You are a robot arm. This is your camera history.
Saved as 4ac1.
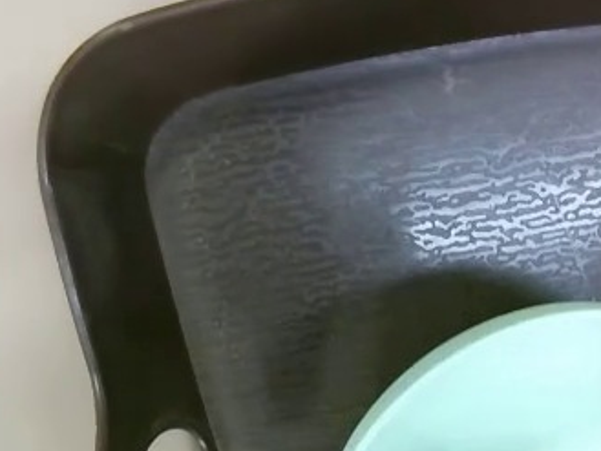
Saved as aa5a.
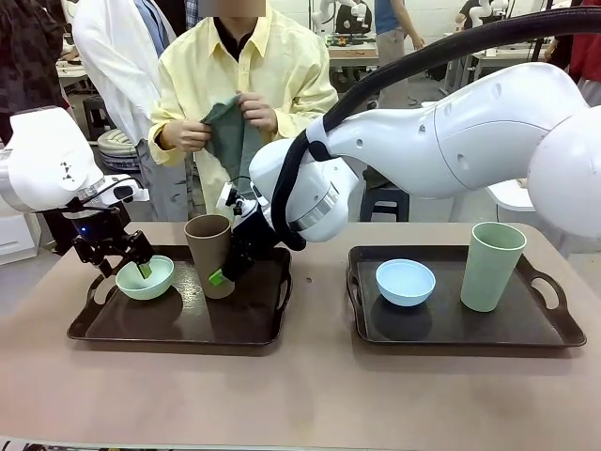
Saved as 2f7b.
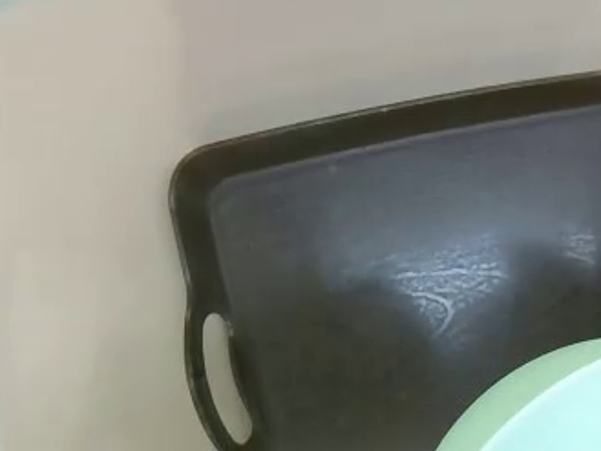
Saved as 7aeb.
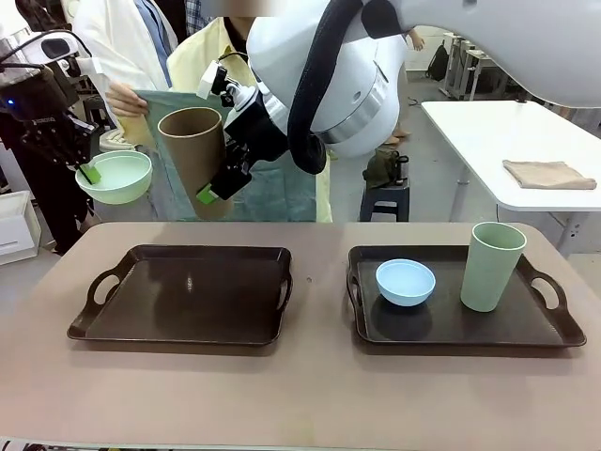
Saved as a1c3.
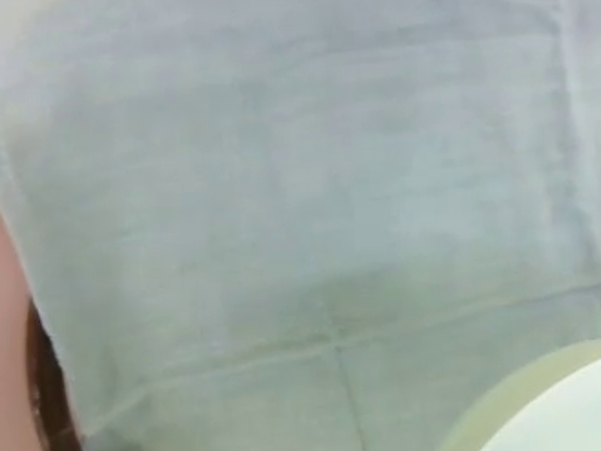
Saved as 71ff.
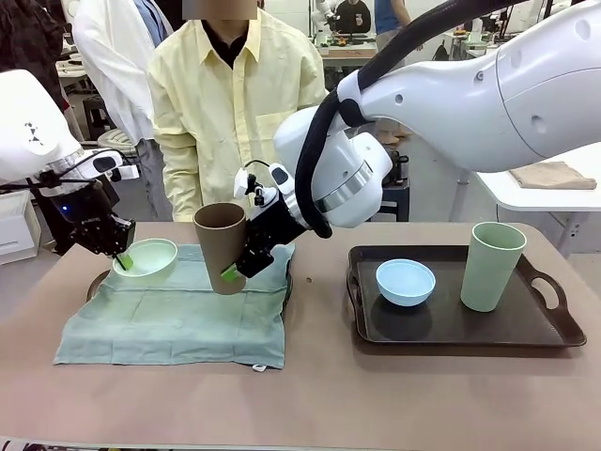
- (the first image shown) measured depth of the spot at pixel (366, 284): 173 mm.
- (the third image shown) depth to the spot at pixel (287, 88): 425 mm.
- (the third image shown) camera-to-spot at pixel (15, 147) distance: 406 mm.
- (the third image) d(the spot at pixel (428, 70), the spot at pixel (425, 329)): 175 mm.
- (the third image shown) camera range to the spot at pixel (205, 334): 414 mm.
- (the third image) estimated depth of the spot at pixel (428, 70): 436 mm.
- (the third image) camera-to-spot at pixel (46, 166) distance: 408 mm.
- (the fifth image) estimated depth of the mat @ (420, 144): 225 mm.
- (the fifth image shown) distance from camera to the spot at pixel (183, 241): 217 mm.
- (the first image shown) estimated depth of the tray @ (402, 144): 169 mm.
